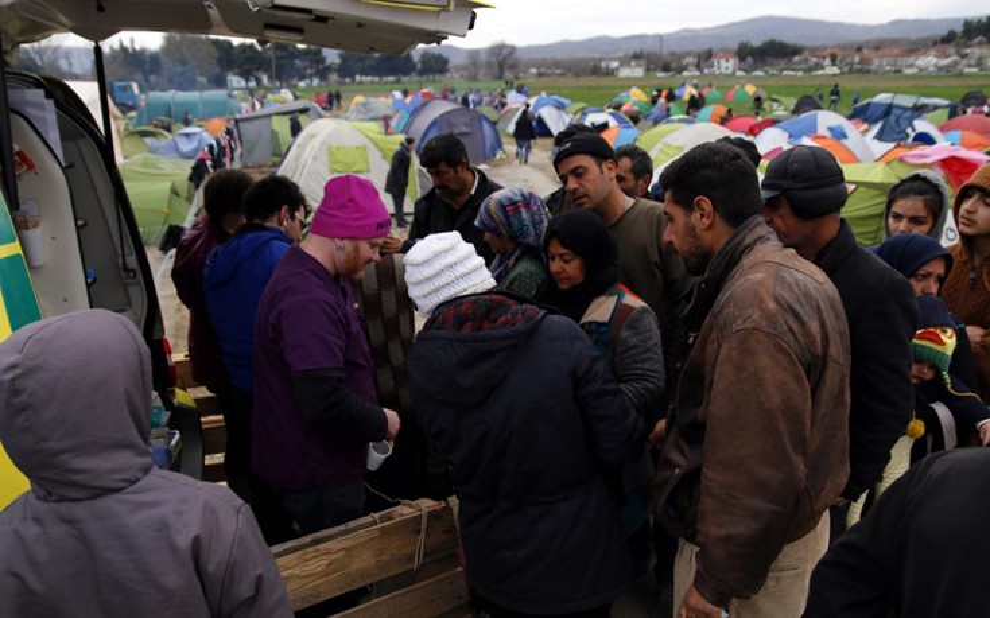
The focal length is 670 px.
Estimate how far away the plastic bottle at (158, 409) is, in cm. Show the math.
Opposite edges: (156, 391), (155, 428)
Actual size ≈ 19.1 cm
Apparent size = √((156 - 155)² + (428 - 391)²) = 37 px
Depth = focal length · actual size / apparent size = 670 · 19.1 / 37 = 345.9 cm
